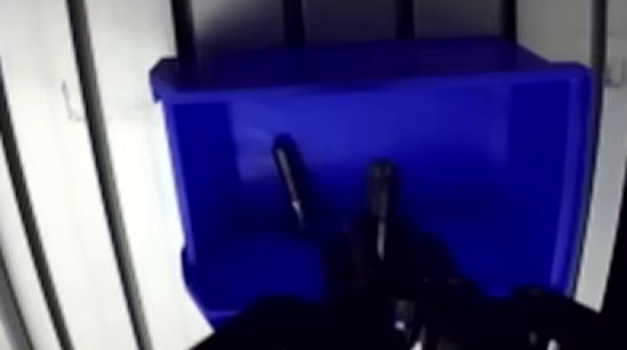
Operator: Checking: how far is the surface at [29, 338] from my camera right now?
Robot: Roughly 33.6 centimetres.
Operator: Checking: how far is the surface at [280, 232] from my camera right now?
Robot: Roughly 30.0 centimetres.
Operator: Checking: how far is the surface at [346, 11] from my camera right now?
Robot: Roughly 26.9 centimetres.
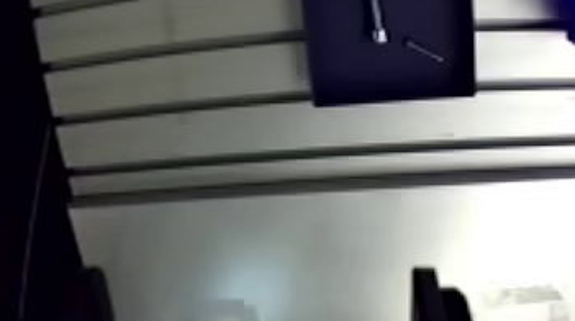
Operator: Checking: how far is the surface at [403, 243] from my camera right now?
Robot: Roughly 53.5 centimetres.
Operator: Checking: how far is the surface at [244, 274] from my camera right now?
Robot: Roughly 56.8 centimetres.
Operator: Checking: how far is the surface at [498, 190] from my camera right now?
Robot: Roughly 50.6 centimetres.
